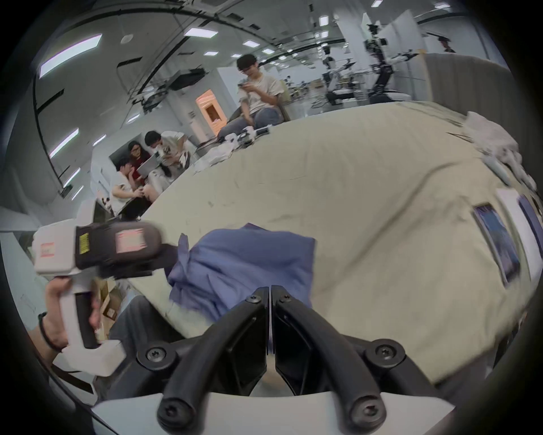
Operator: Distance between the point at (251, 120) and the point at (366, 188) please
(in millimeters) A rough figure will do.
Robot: 1389
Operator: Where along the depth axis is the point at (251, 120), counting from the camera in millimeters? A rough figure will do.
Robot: 1311
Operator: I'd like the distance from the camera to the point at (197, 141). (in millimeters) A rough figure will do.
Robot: 6647
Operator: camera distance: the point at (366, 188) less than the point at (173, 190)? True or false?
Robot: True
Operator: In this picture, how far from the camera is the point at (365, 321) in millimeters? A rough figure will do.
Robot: 134
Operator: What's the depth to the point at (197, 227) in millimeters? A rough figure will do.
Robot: 412
